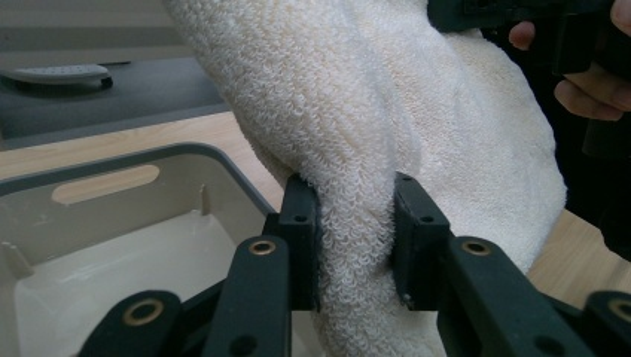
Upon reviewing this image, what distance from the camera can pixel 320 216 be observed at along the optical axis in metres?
0.087

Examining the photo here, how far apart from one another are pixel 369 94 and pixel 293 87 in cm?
2.2

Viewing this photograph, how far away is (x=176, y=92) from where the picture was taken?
5.671 feet

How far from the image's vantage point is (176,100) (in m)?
1.663

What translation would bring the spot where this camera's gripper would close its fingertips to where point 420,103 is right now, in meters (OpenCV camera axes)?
(0.035, -0.038, 0.025)

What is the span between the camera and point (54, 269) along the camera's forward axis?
10.85 inches

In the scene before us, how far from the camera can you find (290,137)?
84 millimetres

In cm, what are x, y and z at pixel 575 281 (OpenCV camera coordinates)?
(30.9, 12.4, 37.9)

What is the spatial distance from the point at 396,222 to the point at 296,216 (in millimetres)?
28

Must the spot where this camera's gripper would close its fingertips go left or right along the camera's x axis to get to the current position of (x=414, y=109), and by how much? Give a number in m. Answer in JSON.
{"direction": "right", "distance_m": 0.031}

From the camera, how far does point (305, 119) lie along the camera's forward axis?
0.267 ft

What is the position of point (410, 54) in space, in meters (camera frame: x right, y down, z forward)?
(0.044, -0.057, 0.147)

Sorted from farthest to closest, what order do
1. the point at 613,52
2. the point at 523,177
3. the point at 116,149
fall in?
1. the point at 116,149
2. the point at 613,52
3. the point at 523,177

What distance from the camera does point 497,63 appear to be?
179mm

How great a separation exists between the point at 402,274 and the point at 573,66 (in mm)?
187

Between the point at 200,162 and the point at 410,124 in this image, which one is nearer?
the point at 410,124

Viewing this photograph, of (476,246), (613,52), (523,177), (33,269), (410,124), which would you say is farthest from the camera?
(33,269)

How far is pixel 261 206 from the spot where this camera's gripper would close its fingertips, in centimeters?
16.7

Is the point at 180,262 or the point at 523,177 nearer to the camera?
the point at 523,177

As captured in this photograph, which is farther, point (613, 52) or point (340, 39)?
point (613, 52)

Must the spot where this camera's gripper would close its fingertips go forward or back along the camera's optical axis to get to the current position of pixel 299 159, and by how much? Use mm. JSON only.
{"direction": "back", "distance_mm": 24}

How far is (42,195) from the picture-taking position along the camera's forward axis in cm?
25.5

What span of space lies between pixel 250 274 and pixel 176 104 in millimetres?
1755

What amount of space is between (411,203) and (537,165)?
128 mm

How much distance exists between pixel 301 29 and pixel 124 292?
282 mm

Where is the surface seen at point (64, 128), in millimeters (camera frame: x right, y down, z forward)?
(-1036, -204, 1326)

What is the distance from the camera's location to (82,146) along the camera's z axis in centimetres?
41.5
